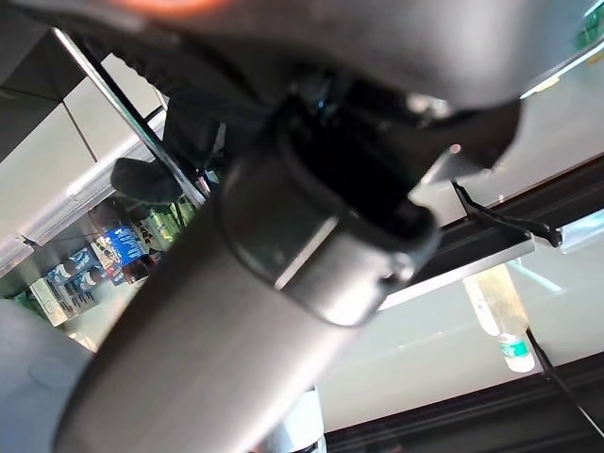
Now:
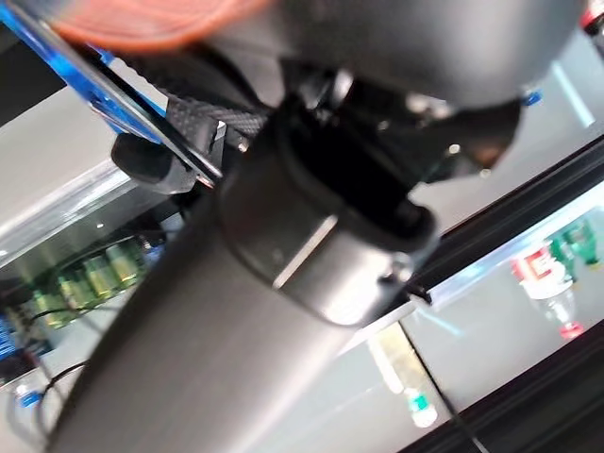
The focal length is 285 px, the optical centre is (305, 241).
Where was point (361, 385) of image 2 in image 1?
[443, 326]
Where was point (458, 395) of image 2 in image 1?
[555, 351]
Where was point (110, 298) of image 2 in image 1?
hidden
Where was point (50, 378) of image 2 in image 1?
hidden
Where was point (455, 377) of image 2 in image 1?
[552, 333]
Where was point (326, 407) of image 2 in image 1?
[402, 340]
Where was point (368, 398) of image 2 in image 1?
[449, 339]
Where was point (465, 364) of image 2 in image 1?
[572, 319]
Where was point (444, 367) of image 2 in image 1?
[544, 319]
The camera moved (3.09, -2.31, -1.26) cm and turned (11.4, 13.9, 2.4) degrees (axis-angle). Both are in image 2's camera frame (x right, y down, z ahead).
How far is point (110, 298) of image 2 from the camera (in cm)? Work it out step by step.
In image 1: hidden, so can't triangulate
Depth by eye ~ 62.6 cm
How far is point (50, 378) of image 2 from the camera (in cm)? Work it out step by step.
In image 1: hidden, so can't triangulate
Depth by eye ~ 64.7 cm
